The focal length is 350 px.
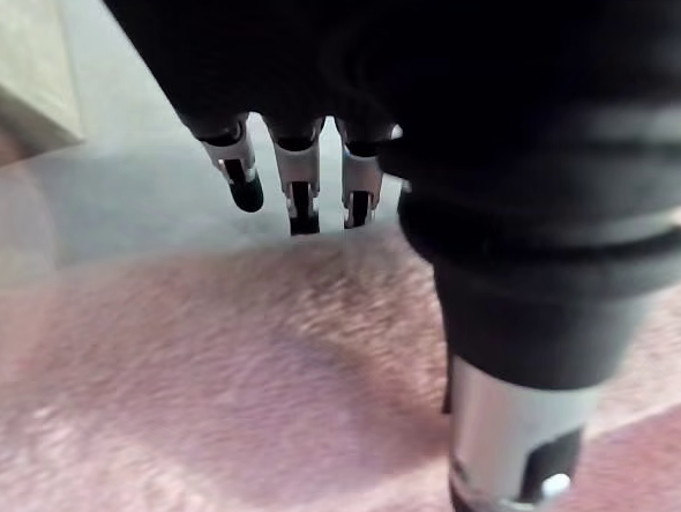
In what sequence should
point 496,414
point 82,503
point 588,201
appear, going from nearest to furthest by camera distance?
point 588,201, point 496,414, point 82,503

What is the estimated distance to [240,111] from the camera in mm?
94

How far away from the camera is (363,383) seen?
0.11m

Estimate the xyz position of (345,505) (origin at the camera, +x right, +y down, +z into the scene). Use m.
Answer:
(0.002, 0.076, 0.106)

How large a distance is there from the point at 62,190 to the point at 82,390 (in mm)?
108

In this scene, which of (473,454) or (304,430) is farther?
(304,430)

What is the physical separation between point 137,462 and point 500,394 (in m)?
0.11

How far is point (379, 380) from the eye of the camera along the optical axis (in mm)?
110

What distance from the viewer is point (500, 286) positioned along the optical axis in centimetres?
6.6

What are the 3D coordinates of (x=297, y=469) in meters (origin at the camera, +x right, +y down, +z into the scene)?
(-0.013, 0.066, 0.107)

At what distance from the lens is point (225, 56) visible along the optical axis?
7.2 cm

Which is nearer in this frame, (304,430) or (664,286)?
(664,286)

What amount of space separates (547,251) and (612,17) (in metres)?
0.04

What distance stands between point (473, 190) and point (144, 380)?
10.8cm

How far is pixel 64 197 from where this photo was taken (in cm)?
16.8

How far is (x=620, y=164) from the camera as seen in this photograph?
0.06m

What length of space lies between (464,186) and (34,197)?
0.659 feet

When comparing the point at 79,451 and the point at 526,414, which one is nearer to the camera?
the point at 526,414

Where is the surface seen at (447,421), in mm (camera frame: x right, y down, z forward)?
(33, 51, 106)

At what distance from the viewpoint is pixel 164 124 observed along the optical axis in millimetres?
180

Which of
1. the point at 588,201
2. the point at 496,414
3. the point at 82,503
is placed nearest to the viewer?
the point at 588,201

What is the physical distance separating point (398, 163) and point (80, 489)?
129 millimetres

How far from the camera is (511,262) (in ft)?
0.21
